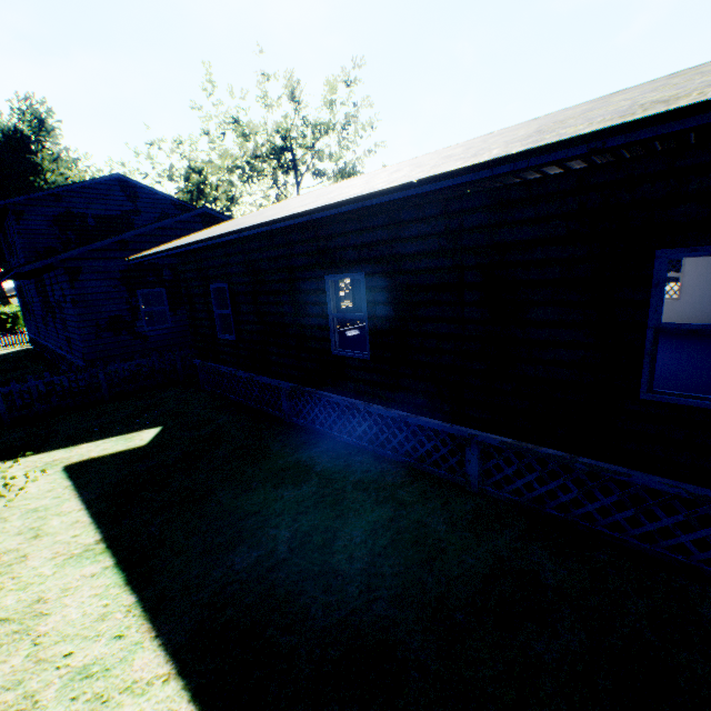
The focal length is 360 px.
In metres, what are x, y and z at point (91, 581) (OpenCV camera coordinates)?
(-3.37, 2.88, 4.54)

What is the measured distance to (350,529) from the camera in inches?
201

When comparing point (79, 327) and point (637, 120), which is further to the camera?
point (79, 327)

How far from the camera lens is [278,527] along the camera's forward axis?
527cm

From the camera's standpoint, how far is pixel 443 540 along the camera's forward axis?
188 inches

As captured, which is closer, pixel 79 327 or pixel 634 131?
pixel 634 131

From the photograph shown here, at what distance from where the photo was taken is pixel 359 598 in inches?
158

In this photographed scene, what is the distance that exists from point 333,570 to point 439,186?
465 cm

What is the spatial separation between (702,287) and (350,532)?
1260 cm

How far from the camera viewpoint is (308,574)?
14.4 feet

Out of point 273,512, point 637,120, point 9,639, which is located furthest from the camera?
point 273,512

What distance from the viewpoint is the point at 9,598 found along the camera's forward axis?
438 cm

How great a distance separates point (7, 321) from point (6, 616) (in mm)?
47993

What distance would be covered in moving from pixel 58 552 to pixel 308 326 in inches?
213

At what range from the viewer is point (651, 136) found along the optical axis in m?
2.58

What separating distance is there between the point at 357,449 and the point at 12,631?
5.28m

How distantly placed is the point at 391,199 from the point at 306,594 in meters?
4.71

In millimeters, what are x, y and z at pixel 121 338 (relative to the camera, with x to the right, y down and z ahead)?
(-8901, -655, 13531)

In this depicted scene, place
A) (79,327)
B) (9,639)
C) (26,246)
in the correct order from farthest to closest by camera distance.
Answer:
(26,246), (79,327), (9,639)

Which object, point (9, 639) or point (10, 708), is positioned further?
point (9, 639)

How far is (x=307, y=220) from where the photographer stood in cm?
523

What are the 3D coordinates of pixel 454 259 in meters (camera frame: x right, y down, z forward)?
(1.42, -1.38, 5.09)

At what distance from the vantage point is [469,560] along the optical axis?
441 centimetres
